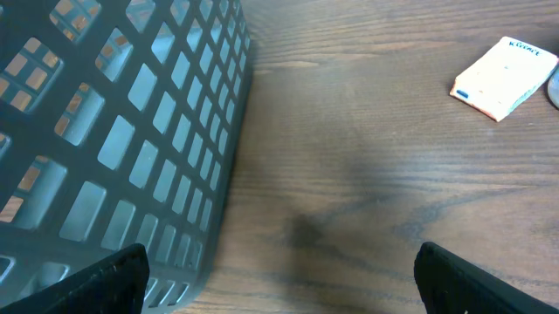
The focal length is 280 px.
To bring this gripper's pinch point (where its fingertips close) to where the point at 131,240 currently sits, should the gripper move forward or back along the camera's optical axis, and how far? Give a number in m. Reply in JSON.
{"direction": "forward", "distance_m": 0.047}

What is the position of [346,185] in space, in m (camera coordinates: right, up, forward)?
(0.062, -0.026, 0.270)

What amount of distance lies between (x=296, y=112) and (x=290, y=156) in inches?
2.30

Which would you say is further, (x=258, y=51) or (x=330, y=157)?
(x=258, y=51)

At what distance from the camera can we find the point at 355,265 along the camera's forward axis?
0.770 feet

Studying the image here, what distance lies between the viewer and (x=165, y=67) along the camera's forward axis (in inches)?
6.59

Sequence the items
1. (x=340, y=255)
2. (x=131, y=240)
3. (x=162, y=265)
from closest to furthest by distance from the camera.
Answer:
1. (x=131, y=240)
2. (x=162, y=265)
3. (x=340, y=255)

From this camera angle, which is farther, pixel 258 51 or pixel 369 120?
pixel 258 51

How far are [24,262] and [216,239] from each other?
0.183 metres

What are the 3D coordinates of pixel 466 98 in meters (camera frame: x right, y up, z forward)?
(0.179, 0.057, 0.271)

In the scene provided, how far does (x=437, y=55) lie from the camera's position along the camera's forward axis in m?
0.319

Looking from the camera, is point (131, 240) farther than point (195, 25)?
No

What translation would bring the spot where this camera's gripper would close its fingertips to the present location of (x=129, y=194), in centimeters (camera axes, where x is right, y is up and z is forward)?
(-7.5, 1.5, 4.5)

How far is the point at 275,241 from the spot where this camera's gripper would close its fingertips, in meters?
0.172

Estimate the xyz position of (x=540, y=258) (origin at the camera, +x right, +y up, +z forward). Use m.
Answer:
(0.190, -0.074, 0.206)

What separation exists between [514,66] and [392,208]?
16.9 cm

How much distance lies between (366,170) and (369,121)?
57 mm

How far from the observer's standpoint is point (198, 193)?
21.7cm

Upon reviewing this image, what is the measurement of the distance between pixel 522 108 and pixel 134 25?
1.064ft

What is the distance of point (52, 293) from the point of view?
0.204ft

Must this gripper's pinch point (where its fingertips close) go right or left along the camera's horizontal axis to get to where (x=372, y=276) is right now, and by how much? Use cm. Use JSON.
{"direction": "right", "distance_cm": 7.5}

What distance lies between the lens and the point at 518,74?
249 mm

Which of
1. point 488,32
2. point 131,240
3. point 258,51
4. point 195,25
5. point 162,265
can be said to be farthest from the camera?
point 258,51

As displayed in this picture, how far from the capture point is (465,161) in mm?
252

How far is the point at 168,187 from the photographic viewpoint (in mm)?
176

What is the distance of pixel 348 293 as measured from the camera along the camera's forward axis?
226 millimetres

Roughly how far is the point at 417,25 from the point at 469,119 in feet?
0.491
